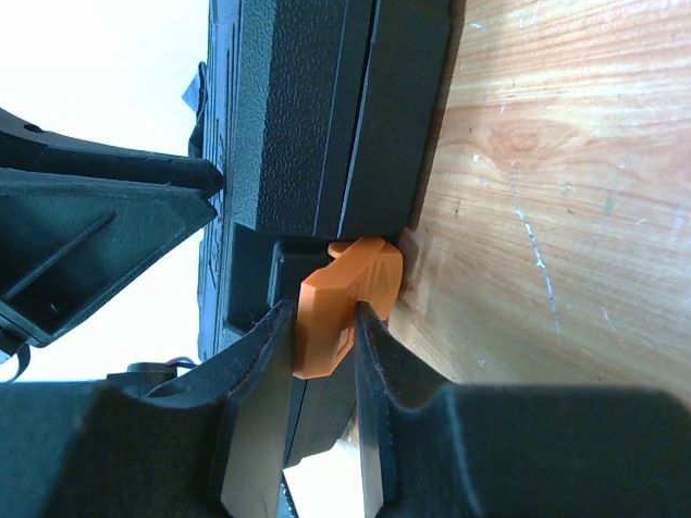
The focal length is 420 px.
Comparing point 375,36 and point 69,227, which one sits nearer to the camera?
point 375,36

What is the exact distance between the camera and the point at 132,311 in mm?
759

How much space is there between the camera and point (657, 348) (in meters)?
0.08

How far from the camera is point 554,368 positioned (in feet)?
0.34

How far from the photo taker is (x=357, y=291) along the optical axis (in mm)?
135

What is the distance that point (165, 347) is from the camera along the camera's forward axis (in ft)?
2.62

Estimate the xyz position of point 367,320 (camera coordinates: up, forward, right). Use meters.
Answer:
(-0.018, 0.121, 0.006)

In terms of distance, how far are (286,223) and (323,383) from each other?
8.2 cm

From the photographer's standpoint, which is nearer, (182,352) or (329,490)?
(329,490)

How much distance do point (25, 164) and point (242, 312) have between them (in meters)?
0.11

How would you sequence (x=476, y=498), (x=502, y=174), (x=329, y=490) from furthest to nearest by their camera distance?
1. (x=329, y=490)
2. (x=502, y=174)
3. (x=476, y=498)

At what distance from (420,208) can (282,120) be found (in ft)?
0.20

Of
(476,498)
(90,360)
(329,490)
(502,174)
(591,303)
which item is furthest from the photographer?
(90,360)

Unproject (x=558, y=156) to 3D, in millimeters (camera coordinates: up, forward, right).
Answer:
(25, 102, 51)

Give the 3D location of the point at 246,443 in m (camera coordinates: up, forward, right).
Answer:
(-0.029, 0.067, -0.016)

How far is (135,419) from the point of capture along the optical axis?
3.8 cm

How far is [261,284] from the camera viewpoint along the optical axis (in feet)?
0.52

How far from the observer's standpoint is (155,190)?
15.5cm

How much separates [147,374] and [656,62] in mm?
521

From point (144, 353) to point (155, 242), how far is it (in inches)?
28.13

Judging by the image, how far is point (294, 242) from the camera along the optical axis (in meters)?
0.16

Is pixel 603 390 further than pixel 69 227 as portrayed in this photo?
No

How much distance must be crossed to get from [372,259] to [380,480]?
8.7cm
